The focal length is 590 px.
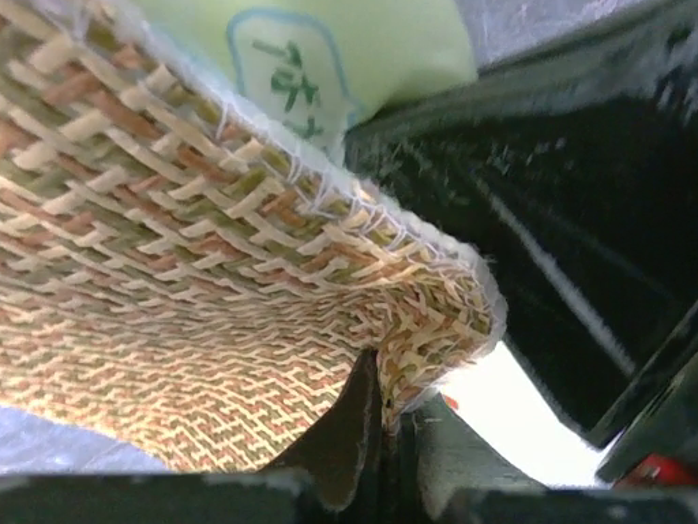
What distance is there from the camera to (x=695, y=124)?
6.1cm

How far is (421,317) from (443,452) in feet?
0.10

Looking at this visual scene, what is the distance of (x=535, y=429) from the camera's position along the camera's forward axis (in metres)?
0.27

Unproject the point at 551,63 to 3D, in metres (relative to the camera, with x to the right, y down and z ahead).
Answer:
(0.030, -0.029, 0.086)

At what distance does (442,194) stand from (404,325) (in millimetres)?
26

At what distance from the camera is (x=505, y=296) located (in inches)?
4.18

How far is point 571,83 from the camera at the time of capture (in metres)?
0.07

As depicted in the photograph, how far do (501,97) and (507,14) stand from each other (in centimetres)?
12.2

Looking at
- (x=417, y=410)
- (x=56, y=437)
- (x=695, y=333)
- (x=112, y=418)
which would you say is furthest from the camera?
(x=56, y=437)

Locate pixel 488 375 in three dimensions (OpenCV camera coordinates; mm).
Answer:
(60, 49, 248)

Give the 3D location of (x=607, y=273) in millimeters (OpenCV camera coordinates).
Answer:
(39, 2, 86)

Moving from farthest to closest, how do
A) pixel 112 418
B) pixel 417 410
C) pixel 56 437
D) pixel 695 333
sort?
1. pixel 56 437
2. pixel 112 418
3. pixel 417 410
4. pixel 695 333

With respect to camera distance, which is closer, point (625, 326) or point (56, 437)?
point (625, 326)

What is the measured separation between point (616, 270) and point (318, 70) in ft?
0.21

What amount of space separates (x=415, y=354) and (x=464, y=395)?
15.0 centimetres

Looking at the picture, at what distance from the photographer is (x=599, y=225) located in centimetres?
8.6

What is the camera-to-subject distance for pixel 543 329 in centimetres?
10.0

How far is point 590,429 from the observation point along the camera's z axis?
0.304 ft

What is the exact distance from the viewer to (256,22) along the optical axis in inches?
4.17

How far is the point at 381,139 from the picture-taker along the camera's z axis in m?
0.11

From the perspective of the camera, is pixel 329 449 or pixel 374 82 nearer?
pixel 329 449

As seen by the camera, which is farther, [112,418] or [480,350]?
[112,418]

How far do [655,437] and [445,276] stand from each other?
4.1 cm
